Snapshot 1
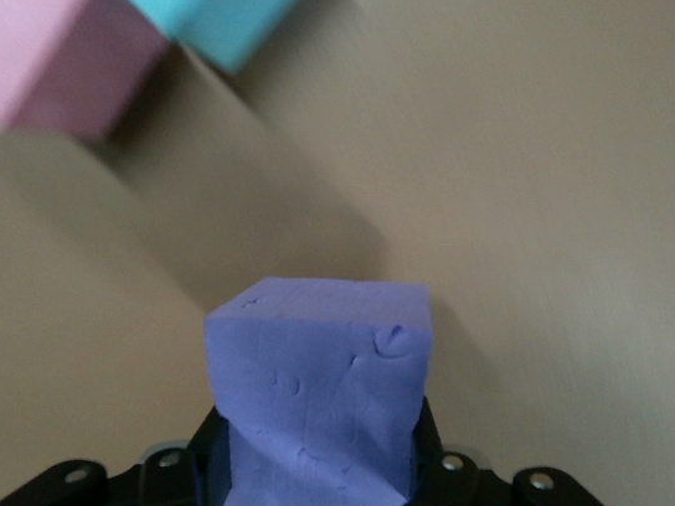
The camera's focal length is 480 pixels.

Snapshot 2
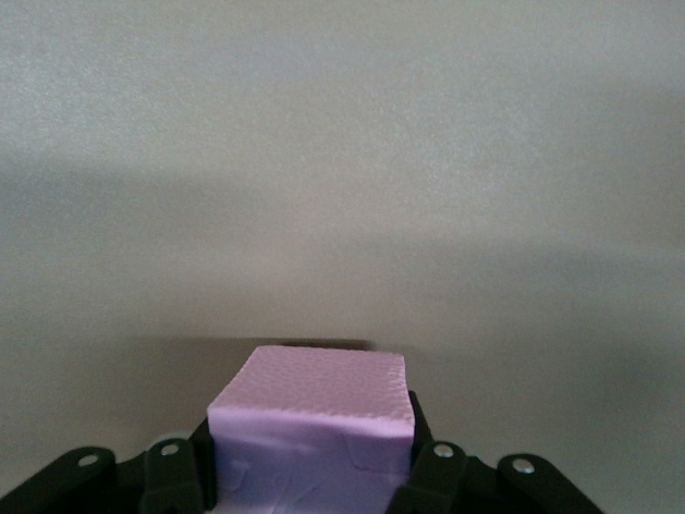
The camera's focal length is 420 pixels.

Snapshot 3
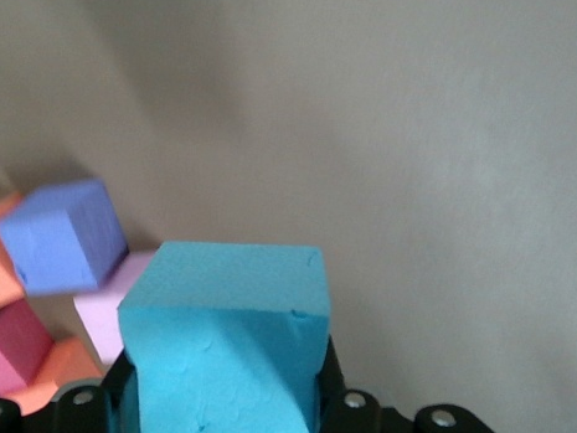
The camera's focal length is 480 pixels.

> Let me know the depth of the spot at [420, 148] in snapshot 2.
175 mm
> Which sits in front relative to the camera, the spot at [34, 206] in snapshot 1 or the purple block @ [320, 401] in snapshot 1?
the purple block @ [320, 401] in snapshot 1
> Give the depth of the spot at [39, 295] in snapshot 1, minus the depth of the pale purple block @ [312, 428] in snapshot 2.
132 mm
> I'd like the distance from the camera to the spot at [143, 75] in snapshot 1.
216 mm
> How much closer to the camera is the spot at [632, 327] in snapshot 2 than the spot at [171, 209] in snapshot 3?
174 mm
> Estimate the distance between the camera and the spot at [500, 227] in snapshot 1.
206 mm
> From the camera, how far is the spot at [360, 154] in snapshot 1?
210 mm
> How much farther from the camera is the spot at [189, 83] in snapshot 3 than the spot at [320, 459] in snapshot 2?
215 mm
